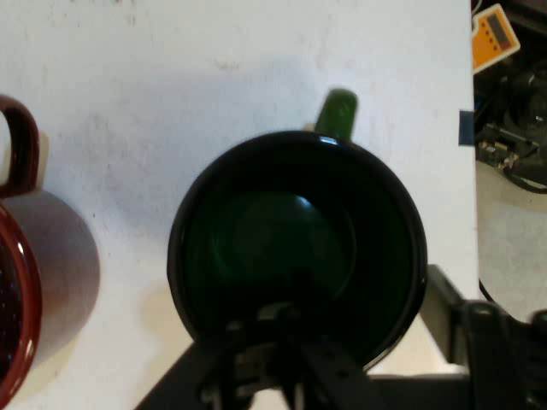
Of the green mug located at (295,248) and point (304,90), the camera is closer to the green mug located at (295,248).
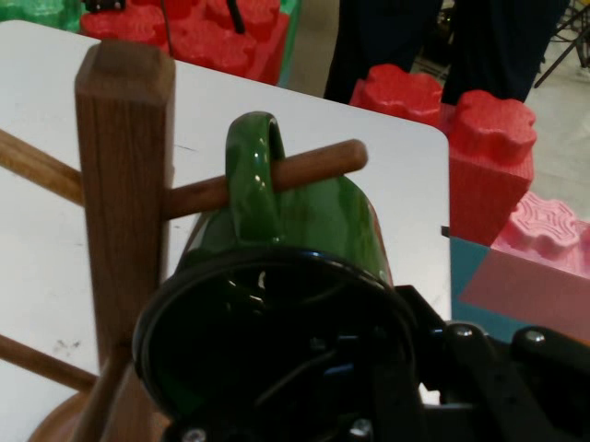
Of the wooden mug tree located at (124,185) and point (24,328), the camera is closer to the wooden mug tree located at (124,185).
